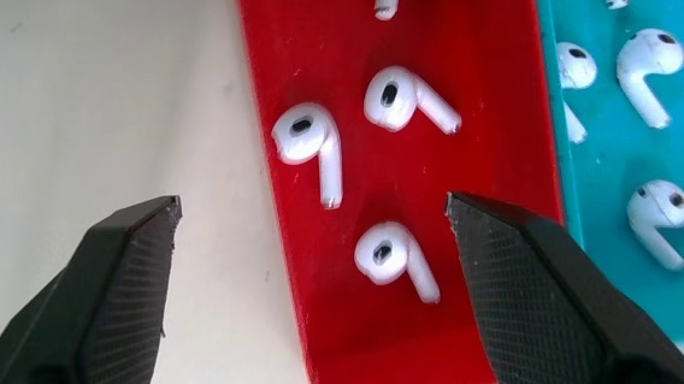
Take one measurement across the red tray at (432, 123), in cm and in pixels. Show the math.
True size ≈ 9.1 cm
Edge pixels: (266, 154), (548, 102)
Size in the image = √((548 − 266)² + (154 − 102)²) = 287 px
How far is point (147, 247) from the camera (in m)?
0.08
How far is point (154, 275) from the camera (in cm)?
8.5
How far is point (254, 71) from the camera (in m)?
0.17
